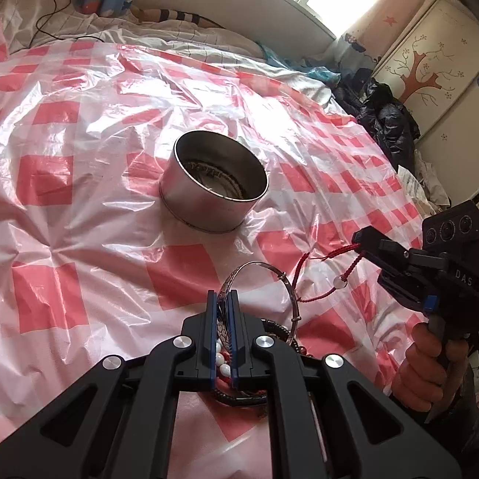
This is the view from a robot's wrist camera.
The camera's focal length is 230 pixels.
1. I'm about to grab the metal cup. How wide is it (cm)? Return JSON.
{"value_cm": 8.2}
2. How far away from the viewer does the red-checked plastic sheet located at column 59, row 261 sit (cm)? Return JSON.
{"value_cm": 14.1}
